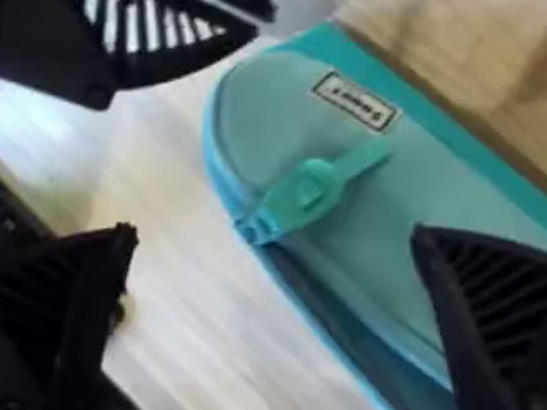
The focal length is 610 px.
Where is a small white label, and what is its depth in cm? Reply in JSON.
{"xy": [357, 102], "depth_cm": 24.3}
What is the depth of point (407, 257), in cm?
21.5
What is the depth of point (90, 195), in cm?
39.9
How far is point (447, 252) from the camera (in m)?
0.163
